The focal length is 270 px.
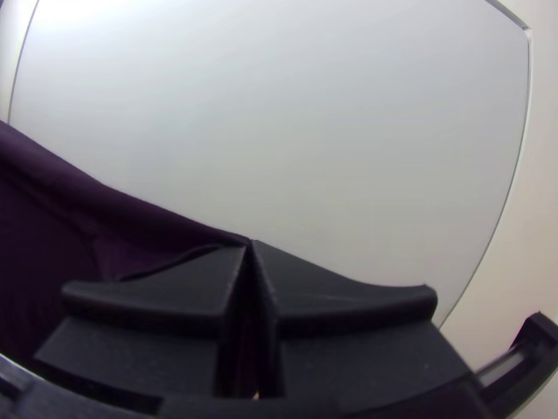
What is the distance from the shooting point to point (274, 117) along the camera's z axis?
19.74 inches

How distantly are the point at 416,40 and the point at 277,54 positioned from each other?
31.0 cm

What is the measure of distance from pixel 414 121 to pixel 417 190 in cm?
14.3

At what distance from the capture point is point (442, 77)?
442mm

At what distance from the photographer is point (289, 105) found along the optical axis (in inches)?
19.37

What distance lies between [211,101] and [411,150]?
42.6 centimetres

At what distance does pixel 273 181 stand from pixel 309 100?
0.179 meters

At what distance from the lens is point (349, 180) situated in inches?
20.55

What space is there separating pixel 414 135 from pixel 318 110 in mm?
207

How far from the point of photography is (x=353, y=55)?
45.1 centimetres

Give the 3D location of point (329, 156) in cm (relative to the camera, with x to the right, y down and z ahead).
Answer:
(10.1, -10.3, 51.3)

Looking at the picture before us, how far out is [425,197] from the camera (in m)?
0.513

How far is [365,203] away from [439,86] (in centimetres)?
30.4

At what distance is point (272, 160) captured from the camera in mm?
525

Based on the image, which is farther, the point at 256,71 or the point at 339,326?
the point at 256,71

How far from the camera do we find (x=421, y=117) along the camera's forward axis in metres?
0.471

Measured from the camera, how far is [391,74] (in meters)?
0.456

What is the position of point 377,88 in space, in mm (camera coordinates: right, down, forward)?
(204, -233, 467)

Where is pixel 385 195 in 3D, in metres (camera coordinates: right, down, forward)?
(0.221, -0.025, 0.521)

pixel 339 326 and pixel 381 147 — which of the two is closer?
pixel 339 326
